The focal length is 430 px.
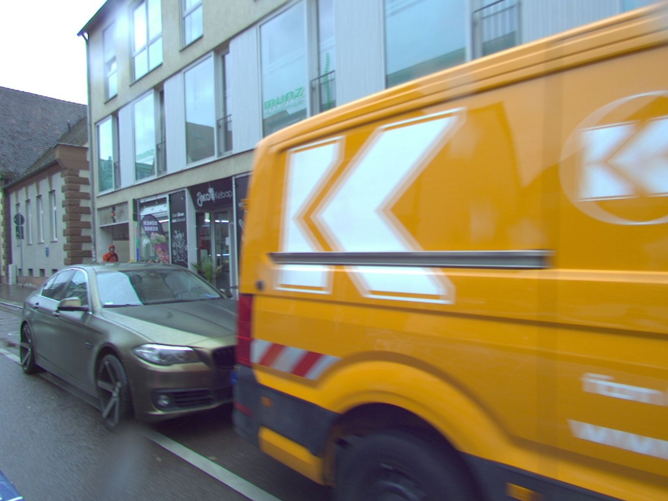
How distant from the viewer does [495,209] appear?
1.59m

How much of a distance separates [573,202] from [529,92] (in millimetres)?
441

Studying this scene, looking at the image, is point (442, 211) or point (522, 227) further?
point (442, 211)

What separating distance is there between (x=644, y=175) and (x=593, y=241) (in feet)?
0.78

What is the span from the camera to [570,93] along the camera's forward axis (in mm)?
1559

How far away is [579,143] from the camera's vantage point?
1514 mm

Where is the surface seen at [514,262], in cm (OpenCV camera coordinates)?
(63, 4, 152)

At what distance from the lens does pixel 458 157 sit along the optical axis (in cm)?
167

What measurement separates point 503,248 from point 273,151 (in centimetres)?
148

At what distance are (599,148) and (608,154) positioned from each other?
3cm

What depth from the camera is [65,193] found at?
18035 mm

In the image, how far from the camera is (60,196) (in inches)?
729

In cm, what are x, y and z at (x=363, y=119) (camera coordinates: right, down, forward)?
(14, -60, 203)

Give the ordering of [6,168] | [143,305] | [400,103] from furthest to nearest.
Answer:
[6,168]
[143,305]
[400,103]

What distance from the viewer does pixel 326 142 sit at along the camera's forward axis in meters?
2.13

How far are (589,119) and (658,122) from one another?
0.19 metres

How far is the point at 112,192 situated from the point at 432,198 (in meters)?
15.3

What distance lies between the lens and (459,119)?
1.82 metres

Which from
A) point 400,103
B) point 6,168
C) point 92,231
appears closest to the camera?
point 400,103

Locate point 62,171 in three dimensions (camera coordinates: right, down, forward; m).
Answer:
(-11.70, -3.32, 18.07)

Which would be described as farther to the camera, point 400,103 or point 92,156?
point 92,156

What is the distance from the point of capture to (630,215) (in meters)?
1.39

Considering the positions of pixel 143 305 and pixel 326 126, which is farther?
pixel 143 305
